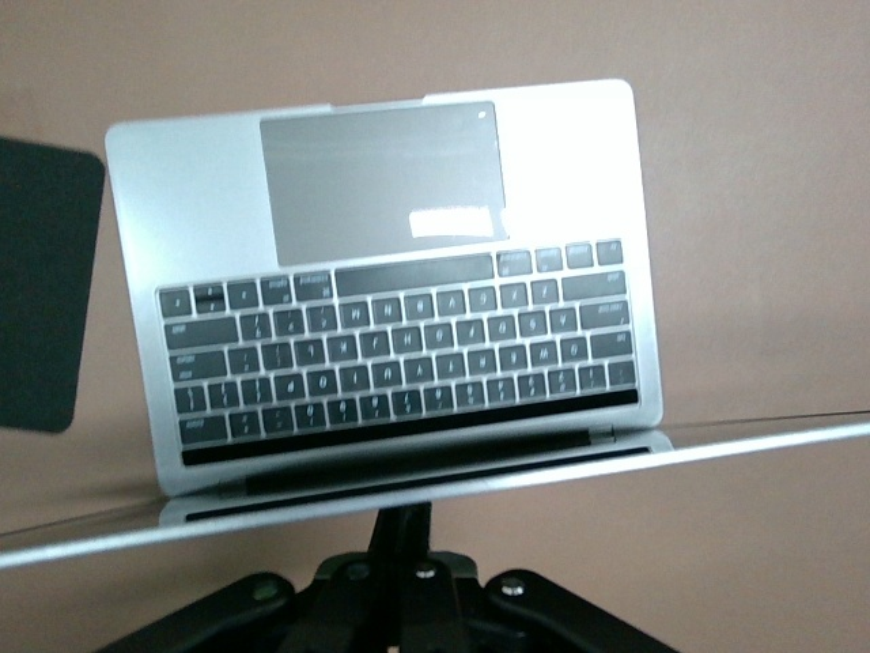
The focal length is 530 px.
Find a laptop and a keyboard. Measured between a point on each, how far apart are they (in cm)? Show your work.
Laptop: pixel (370, 282), depth ≈ 30.7 cm
Keyboard: pixel (340, 354), depth ≈ 30.7 cm
Offset across the image ≈ 4.5 cm
Depth offset = 30.7 - 30.7 = 0.0 cm
Straight-line distance = √(offset across the image² + depth offset²) = √(4.5² + 0.0²) = 4.5 cm
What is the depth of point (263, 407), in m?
0.305
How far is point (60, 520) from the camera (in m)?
0.304
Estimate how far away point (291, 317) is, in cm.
30.4
